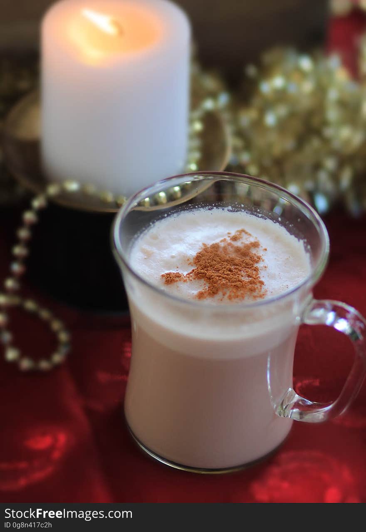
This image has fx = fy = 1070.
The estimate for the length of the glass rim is 82 millimetres.
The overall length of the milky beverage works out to 101 millimetres.
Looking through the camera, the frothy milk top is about 429 millimetres away.
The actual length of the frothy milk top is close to 69 millimetres.
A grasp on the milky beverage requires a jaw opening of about 62 millimetres.
